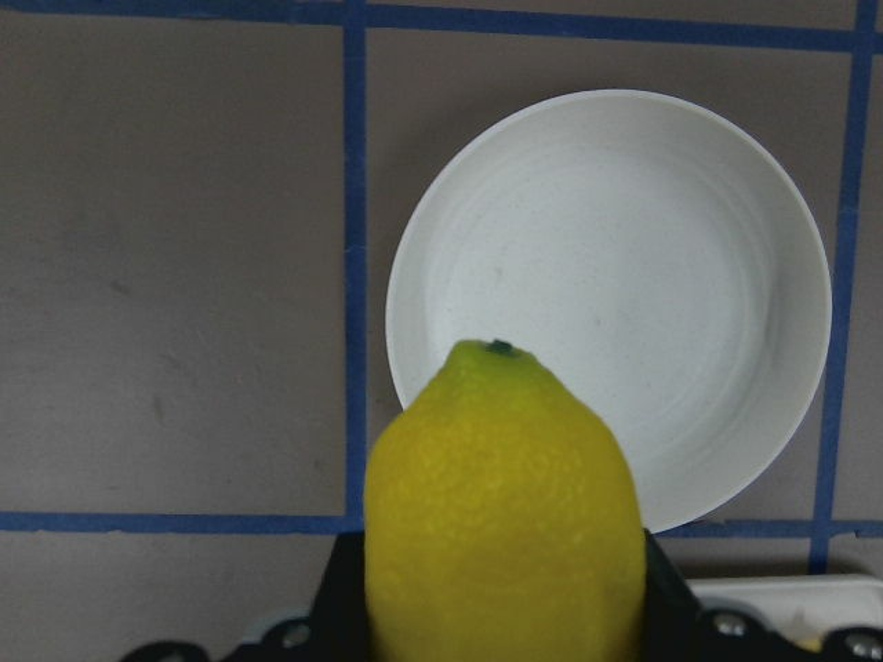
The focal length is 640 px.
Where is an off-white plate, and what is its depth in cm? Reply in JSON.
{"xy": [614, 233], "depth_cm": 29.8}
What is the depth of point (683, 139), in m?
0.28
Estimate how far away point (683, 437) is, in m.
0.31
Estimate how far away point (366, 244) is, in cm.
29.8
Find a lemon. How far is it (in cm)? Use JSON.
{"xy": [504, 534], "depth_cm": 12.0}
